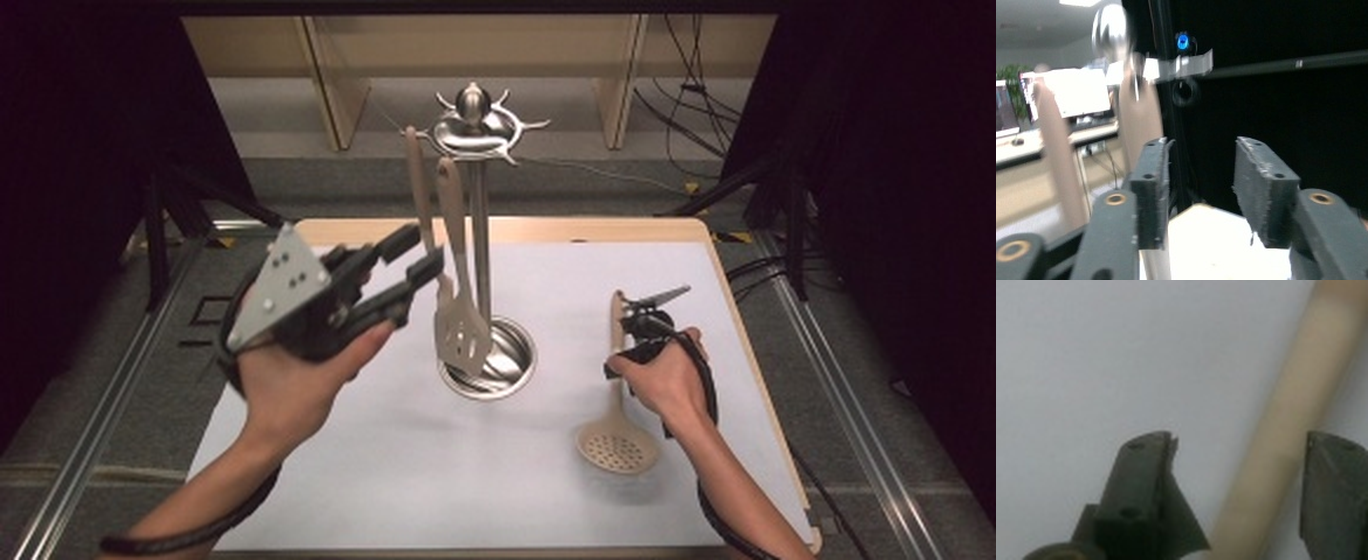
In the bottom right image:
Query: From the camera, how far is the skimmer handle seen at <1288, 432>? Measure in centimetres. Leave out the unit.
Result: 12.5
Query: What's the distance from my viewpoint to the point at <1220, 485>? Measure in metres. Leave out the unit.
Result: 0.140
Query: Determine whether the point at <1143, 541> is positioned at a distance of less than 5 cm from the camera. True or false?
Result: False
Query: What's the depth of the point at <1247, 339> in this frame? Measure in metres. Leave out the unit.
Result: 0.143
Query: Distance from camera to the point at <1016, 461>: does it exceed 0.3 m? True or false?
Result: False
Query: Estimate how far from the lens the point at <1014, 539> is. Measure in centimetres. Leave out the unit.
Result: 15.0
